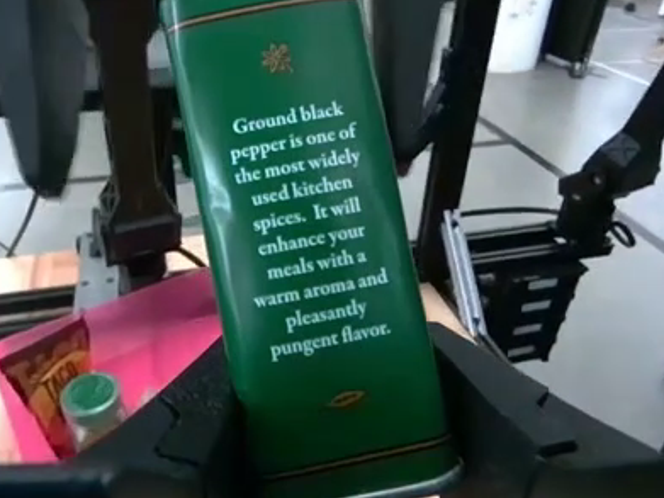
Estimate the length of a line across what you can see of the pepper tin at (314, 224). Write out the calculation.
Real size ≈ 2.7 cm
Edge pixels: (207, 243), (401, 209)
Size in pixels = √((401 − 207)² + (243 − 209)²) = 197 px
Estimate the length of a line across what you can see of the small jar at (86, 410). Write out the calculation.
Real size ≈ 4.1 cm
Edge pixels: (64, 418), (119, 400)
Size in pixels = √((119 − 64)² + (418 − 400)²) = 58 px
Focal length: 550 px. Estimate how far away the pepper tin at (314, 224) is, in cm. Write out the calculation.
Depth = focal length × real size / size in pixels = 550 × 2.7 / 197 = 7.5 cm
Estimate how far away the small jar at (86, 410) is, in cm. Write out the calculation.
Depth = focal length × real size / size in pixels = 550 × 4.1 / 58 = 38.9 cm
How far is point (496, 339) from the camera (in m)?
0.80
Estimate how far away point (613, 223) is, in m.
0.76
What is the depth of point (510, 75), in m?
4.30
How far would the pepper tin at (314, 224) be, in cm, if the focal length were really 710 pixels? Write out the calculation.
Depth = focal length × real size / size in pixels = 710 × 2.7 / 197 = 9.7 cm
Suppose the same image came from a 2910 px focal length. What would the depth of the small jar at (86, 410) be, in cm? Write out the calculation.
Depth = focal length × real size / size in pixels = 2910 × 4.1 / 58 = 205.7 cm
